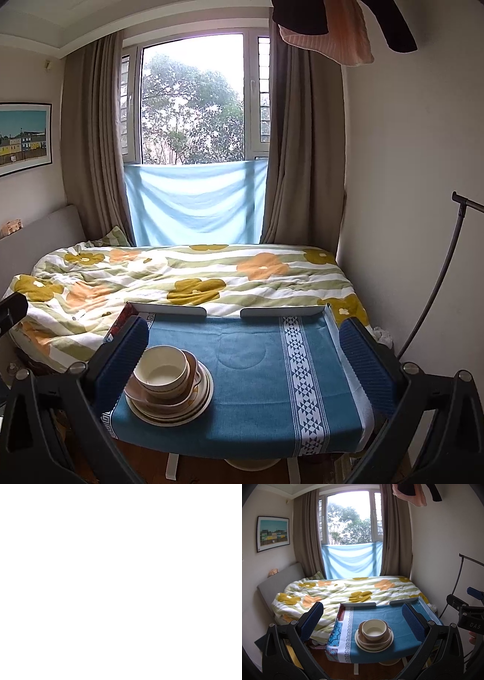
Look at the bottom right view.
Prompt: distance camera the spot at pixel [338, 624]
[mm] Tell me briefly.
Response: That's 520mm.

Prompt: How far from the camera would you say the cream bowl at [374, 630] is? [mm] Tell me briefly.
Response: Close to 417mm.

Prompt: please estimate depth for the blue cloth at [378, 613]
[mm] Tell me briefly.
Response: 602mm from the camera.

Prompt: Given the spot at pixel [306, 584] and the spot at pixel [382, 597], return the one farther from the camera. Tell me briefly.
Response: I think the spot at pixel [306, 584].

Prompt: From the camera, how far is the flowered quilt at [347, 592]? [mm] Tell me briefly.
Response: 1185mm.

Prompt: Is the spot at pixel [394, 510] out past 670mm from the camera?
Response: yes

